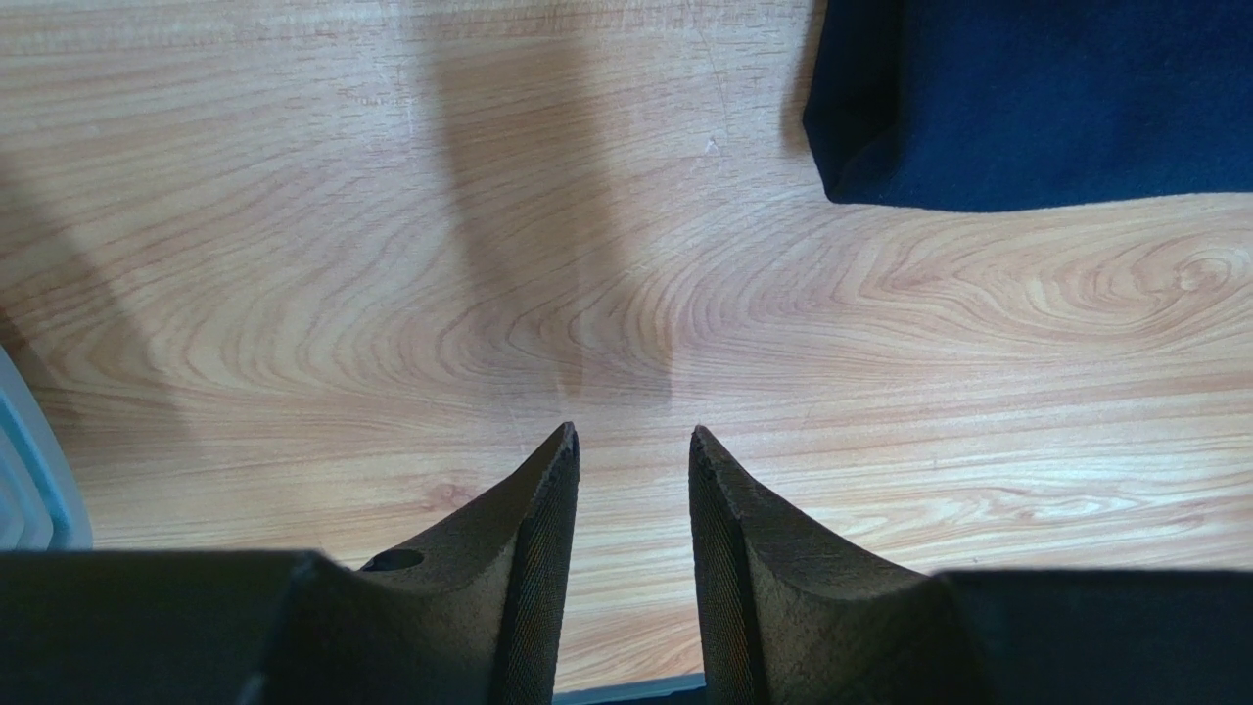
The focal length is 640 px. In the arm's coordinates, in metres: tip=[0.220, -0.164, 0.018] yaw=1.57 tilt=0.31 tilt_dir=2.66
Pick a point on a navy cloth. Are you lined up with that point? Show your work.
Navy cloth: at (998, 104)
Spot straight below the gripper: (625, 404)
Error right in the picture ≈ 0.059 m
Error up in the picture ≈ 0.077 m
Picture right, in the arm's axes = (cos(yaw), sin(yaw)) = (cos(1.57), sin(1.57)) = (0.001, 1.000)
Picture up, in the arm's axes = (-sin(yaw), cos(yaw)) = (-1.000, 0.001)
Move = error right × picture right + error up × picture up = 0.059 × (0.001, 1.000) + 0.077 × (-1.000, 0.001) = (-0.077, 0.059) m
Goal = tip + move = (0.220, -0.164) + (-0.077, 0.059) = (0.143, -0.105) m
Length of the move = √((-0.077)² + 0.059²) = 0.097 m
Lined up (within 0.02 m)? 0.097 ≥ 0.02, so no
